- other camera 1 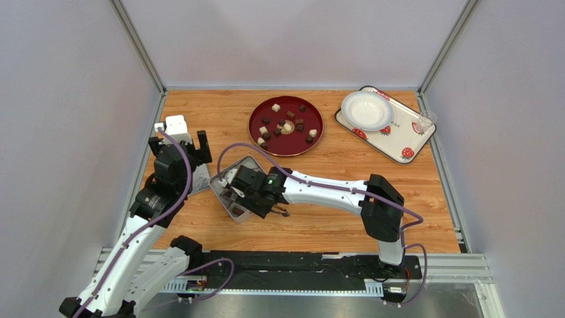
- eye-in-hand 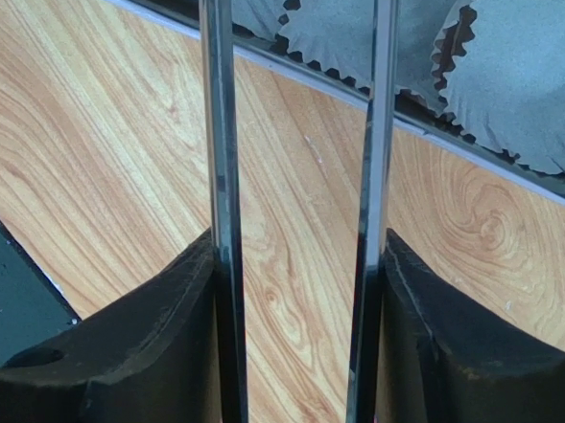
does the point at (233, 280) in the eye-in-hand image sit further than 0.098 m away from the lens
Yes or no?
Yes
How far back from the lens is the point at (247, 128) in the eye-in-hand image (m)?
Estimated at 0.219 m.
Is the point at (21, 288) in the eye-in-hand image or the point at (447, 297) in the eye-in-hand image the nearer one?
I'd say the point at (447, 297) in the eye-in-hand image.
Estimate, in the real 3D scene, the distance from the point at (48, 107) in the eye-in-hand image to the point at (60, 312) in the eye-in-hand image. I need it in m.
Roughly 0.089 m in a straight line.
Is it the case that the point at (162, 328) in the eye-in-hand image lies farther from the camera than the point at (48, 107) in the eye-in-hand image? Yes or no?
No
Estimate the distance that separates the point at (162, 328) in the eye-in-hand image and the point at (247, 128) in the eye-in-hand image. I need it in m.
They're about 0.140 m apart.
